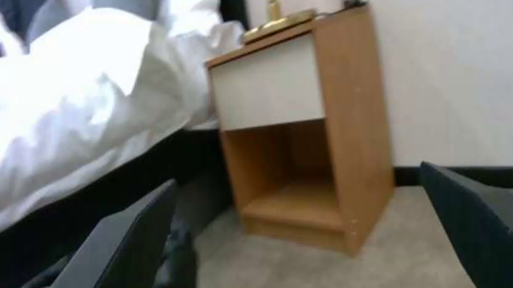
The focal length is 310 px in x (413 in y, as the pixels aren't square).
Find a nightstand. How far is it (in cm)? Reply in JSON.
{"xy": [299, 100], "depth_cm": 71.9}
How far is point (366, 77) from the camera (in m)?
0.83
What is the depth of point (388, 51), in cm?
88.7
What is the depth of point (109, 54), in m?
0.70
